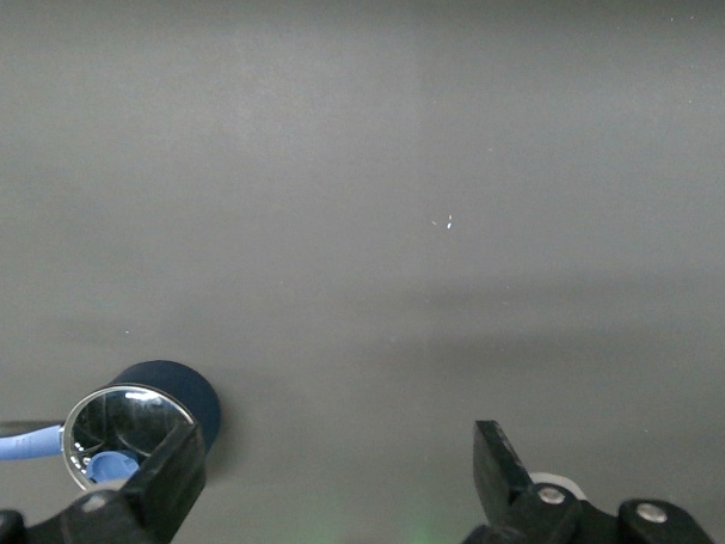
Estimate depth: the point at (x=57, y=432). 58.2 centimeters
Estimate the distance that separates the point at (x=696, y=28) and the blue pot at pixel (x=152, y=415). 78.7 centimeters
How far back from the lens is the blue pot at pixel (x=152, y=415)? 56.3 centimeters
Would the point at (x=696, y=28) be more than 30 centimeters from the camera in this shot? Yes
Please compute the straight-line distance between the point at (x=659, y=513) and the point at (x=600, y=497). 69.7 centimeters
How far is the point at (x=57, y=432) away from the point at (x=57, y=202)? 28.9 centimeters
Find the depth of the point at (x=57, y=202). 58.5 centimeters
